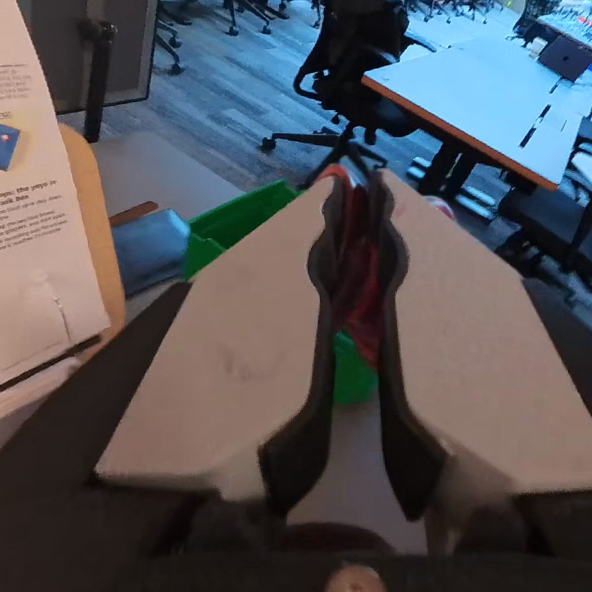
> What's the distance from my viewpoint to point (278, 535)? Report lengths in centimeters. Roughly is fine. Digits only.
51
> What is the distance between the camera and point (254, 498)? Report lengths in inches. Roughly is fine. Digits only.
3
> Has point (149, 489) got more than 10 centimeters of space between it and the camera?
No
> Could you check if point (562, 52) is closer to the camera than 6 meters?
Yes
